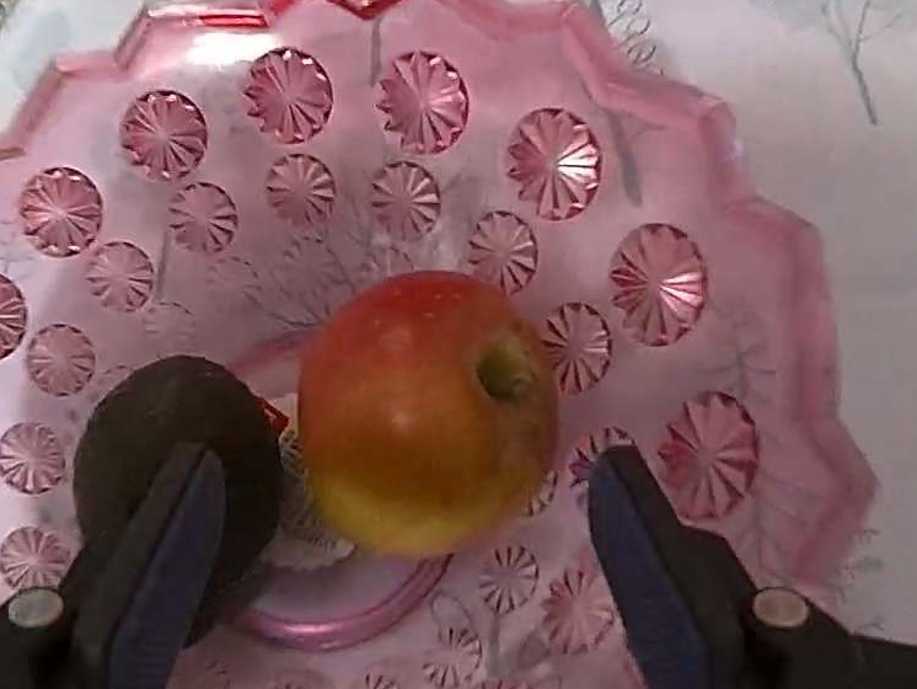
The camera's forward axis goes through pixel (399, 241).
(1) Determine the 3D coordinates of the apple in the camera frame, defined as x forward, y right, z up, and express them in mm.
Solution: (153, 5, -30)
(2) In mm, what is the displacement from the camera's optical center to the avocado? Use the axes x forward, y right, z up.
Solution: (177, -60, -35)
